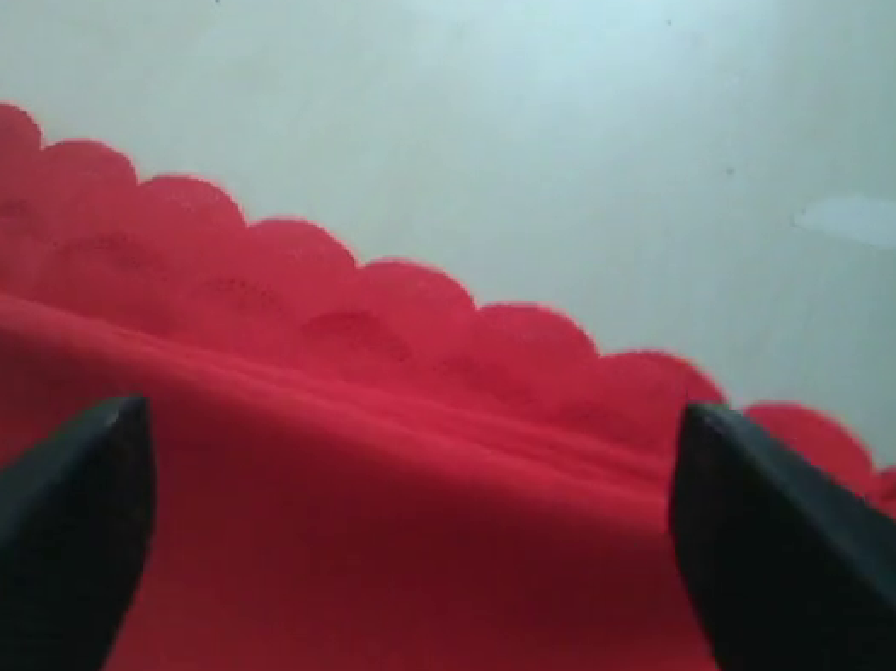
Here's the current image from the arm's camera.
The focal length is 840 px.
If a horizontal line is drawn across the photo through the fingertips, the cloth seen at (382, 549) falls below it.
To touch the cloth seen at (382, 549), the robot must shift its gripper 0.9 centimeters left, 7.6 centimeters down and 7.0 centimeters forward.
